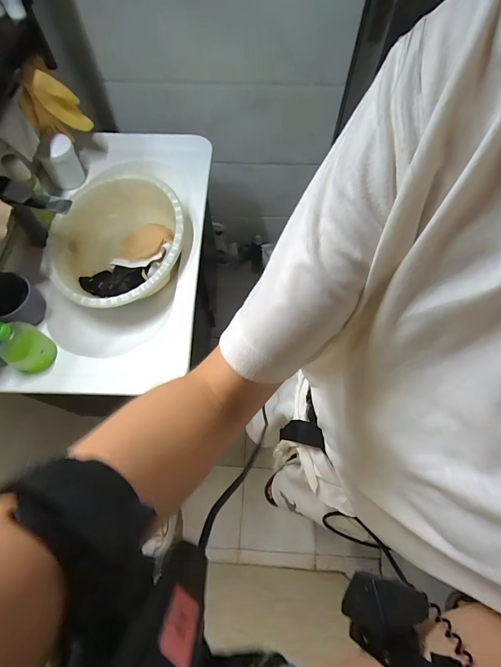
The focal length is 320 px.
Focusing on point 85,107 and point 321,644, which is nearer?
point 321,644

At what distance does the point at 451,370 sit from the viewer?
0.191 m

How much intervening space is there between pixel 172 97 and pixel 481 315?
1321 mm

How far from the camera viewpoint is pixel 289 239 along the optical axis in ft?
0.666

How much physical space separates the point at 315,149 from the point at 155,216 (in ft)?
2.690

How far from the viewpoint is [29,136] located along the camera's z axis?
0.675 m

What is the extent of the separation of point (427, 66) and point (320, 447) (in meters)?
0.402

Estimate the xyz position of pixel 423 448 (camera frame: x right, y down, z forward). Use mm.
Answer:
(119, 80, 219)

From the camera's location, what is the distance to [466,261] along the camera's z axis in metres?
0.159

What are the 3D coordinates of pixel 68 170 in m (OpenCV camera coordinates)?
(-0.465, -0.417, 0.810)

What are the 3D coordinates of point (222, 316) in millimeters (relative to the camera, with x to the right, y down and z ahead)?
(-161, -101, 1854)

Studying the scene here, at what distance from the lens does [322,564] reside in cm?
126.5

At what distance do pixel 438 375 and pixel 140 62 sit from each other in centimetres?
111.8

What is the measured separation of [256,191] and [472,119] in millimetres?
1505

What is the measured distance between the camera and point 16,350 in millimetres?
614

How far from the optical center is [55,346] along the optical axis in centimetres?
68.0

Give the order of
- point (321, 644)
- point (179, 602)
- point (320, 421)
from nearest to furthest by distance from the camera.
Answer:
1. point (179, 602)
2. point (320, 421)
3. point (321, 644)

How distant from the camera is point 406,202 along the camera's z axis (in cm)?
15.4

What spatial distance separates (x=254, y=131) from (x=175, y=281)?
81.4 cm

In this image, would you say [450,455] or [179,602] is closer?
[179,602]

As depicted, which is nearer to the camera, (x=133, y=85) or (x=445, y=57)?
(x=445, y=57)

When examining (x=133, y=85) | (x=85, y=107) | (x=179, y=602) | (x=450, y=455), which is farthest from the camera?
(x=85, y=107)

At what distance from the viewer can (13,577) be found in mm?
83
